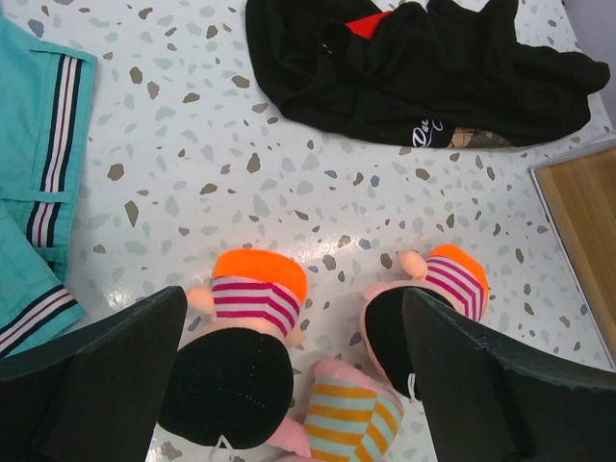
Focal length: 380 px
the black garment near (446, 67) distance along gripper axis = 0.370 meters
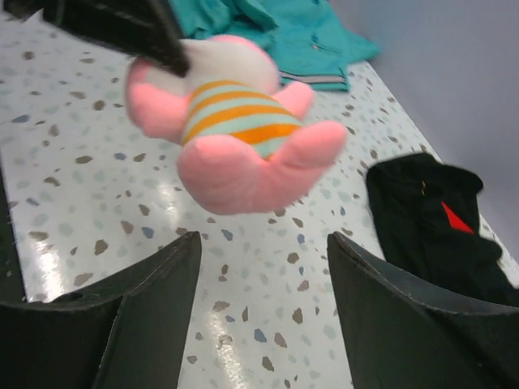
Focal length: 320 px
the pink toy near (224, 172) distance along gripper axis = 0.031 meters
